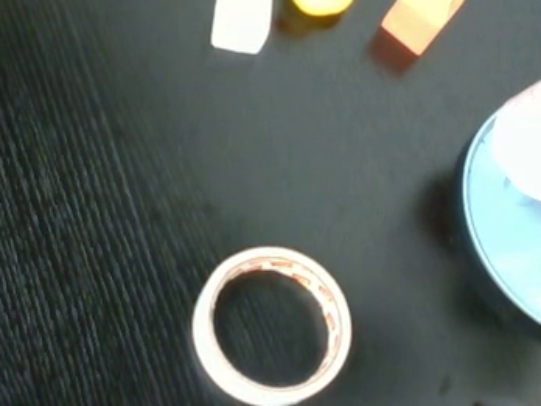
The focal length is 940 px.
Q1. Give the depth of the spot at pixel (464, 209) relative to the camera. (in inches) Return JSON.
A1. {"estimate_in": 24.8}

Q2. Need depth of the spot at pixel (322, 33) from the camera. (in inches) Return JSON.
A2. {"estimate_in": 25.9}

Q3. Please give distance of the spot at pixel (322, 33) from the spot at pixel (311, 83). (in inches) Return JSON.
A3. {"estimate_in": 1.7}

